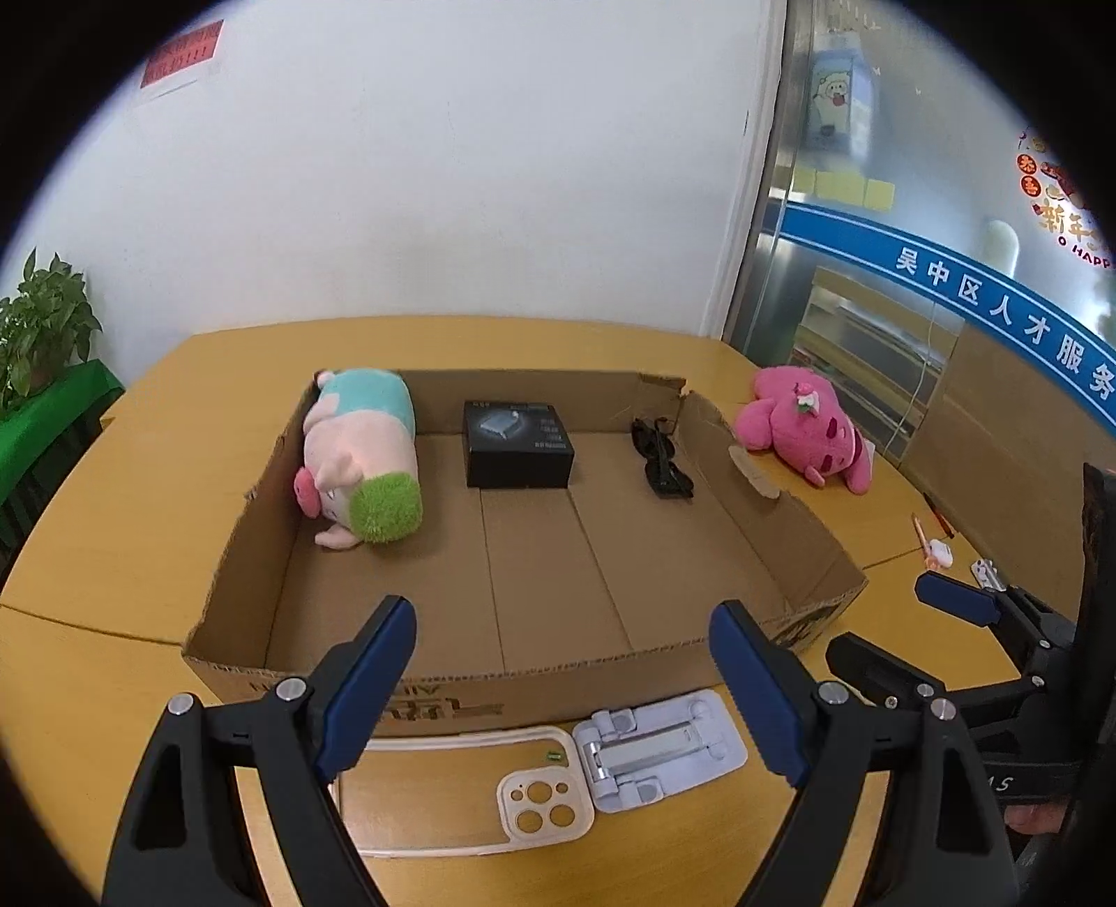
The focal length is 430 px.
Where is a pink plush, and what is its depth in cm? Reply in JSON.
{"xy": [810, 426], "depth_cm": 49.7}
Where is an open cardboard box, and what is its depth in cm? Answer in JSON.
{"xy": [447, 698], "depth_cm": 18.4}
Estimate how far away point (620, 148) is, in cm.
72.1
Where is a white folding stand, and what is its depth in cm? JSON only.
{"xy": [660, 751], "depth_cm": 21.3}
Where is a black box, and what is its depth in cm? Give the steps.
Location: (518, 454)
Edges: (464, 445), (572, 445)
Size in the image = 572 - 464 = 108 px
Real size: about 10.3 cm
Distance = focal length * real size / size in the image = 430 * 10.3 / 108 = 41.0 cm
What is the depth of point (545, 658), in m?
0.274
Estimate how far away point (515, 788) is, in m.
0.201
